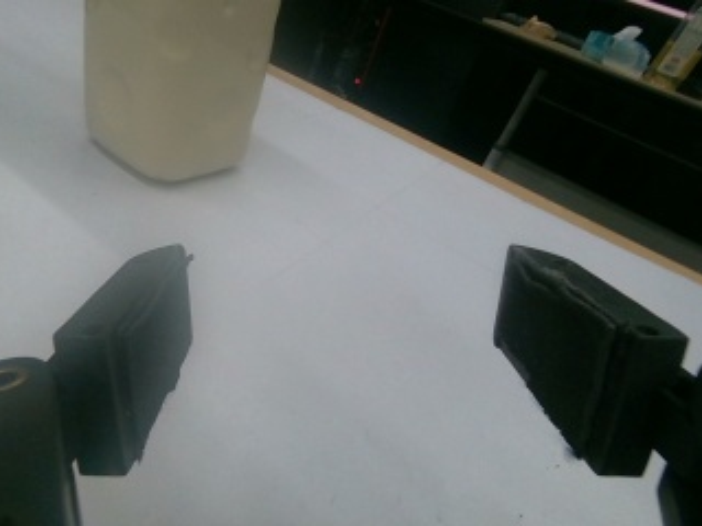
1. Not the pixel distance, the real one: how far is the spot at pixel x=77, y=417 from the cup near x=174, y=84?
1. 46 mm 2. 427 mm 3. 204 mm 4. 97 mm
3. 204 mm
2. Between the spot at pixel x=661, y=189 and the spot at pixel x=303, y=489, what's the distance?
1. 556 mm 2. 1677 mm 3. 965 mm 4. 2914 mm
2. 1677 mm
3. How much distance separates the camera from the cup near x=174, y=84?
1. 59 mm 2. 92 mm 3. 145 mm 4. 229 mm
4. 229 mm
